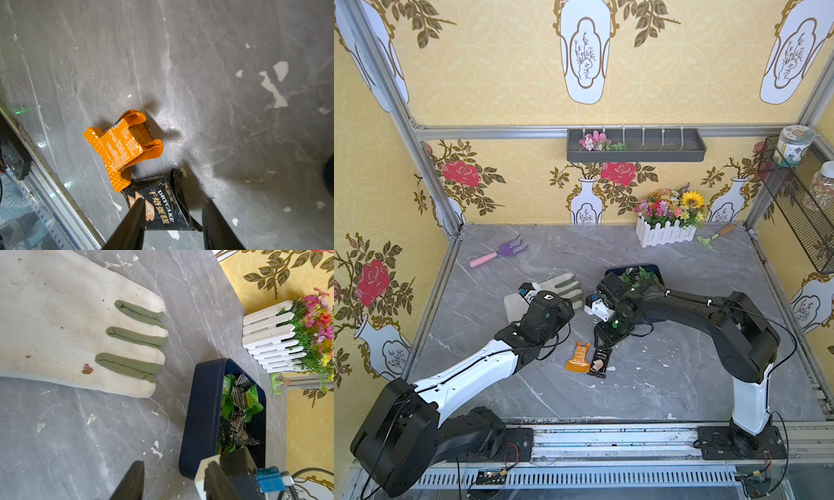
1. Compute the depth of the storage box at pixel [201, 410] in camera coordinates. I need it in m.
The storage box at pixel [201, 410] sits about 0.267m away.
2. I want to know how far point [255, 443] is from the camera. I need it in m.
Around 0.331m.
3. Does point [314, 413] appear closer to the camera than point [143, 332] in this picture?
no
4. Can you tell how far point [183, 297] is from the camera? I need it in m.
The depth is 0.315m.
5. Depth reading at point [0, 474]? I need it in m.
Estimated at 0.137m.
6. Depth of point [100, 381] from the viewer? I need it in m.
The depth is 0.187m.
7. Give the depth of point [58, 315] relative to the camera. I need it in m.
About 0.167m.
